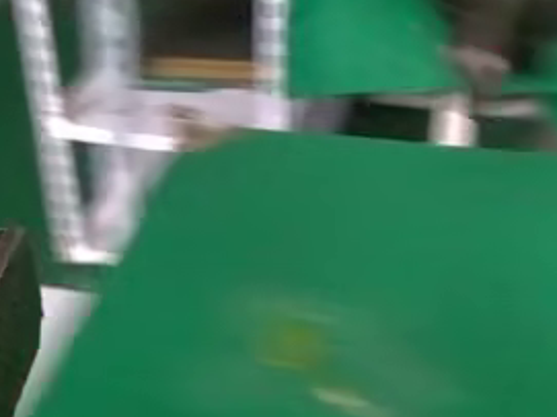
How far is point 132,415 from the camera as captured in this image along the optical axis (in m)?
0.563

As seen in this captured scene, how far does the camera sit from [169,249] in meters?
0.696

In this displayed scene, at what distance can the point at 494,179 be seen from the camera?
77.6 centimetres

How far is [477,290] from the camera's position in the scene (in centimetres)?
66.0

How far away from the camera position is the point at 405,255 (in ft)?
2.267

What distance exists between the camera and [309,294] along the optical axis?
2.153ft
